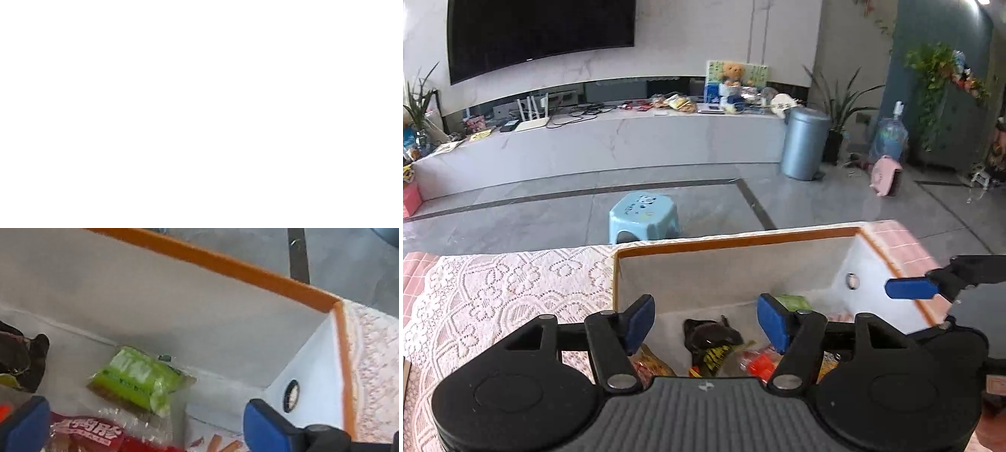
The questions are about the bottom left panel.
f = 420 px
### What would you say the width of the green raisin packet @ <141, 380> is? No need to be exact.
34 mm

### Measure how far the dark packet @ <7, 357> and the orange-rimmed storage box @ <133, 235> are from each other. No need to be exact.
118 mm

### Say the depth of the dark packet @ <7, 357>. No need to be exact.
269 mm

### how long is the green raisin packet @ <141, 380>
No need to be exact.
48 mm

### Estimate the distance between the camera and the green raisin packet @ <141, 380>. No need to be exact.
262 mm

